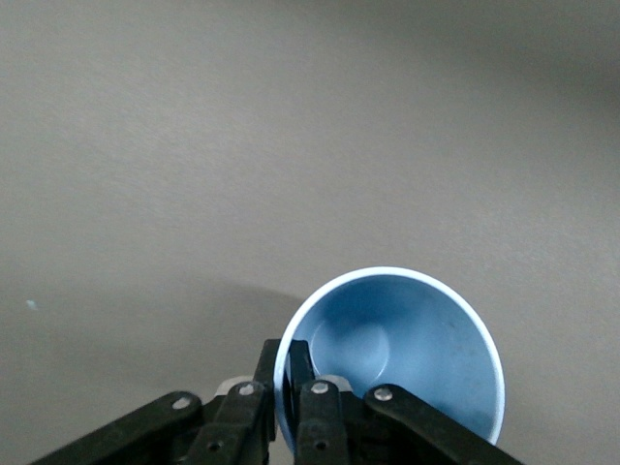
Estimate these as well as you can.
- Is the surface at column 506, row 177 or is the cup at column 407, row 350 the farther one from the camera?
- Probably the surface at column 506, row 177.
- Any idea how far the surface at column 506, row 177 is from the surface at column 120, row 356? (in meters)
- Roughly 0.312 meters in a straight line.
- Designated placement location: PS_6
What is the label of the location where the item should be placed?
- PS_6
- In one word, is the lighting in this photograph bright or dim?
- Dim
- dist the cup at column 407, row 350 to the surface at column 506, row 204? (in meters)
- 0.154 meters
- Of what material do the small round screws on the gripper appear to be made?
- Silver-coloured metal
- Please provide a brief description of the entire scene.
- A black gripper extends from the bottom edge of the photograph, with its fingers at the rim of a light blue cup whose open end faces the camera. The background is a plain grey surface that is otherwise largely empty, with a soft shadow to the left of the cup.
